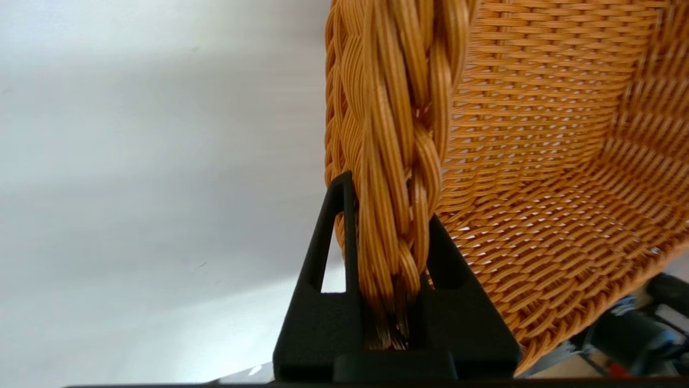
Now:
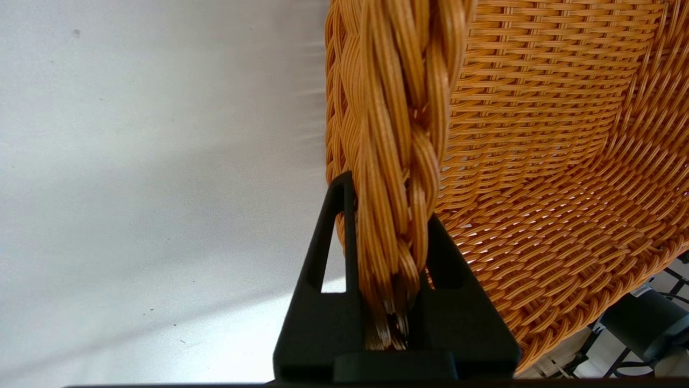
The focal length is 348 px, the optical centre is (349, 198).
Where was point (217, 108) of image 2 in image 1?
[273, 110]
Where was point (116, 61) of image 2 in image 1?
[215, 74]
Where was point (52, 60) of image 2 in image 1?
[179, 71]
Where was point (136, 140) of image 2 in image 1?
[217, 128]
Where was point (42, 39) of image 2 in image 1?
[176, 58]
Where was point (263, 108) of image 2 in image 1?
[303, 113]
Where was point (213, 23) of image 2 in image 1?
[278, 54]
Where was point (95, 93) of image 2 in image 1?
[199, 94]
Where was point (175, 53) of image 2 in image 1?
[251, 71]
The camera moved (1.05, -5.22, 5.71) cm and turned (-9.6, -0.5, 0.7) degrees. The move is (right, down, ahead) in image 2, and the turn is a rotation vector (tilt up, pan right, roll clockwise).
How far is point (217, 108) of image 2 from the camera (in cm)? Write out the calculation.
Match in image 1: (273, 110)
Lens distortion: small
Without the rotation = (273, 110) rotated by (9.6, 0.5, -0.7) degrees = (270, 46)
Parallax in y = 46 - 108 = -62 px
Pixels from centre = 46 - 198 = -152 px
Depth = (focal length * move down - pixels from centre * move ahead) / parallax = (348 * (-5.22) - (-152) * 5.71) / (-62) = (-1816.56 - (-867.92)) / (-62) = -948.64 / (-62) = 15.3 cm
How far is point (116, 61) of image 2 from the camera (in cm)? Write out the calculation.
Match in image 1: (215, 74)
Lens distortion: small
Without the rotation = (215, 74) rotated by (9.6, 0.5, -0.7) degrees = (206, 6)
Parallax in x = 206 - 116 = 90 px
Pixels from centre = 206 - 349 = -143 px
Depth = (focal length * move right - pixels from centre * move ahead) / parallax = (348 * 1.05 - (-143) * 5.71) / 90 = (365.4 - (-816.53)) / 90 = 1181.93 / 90 = 13.1 cm
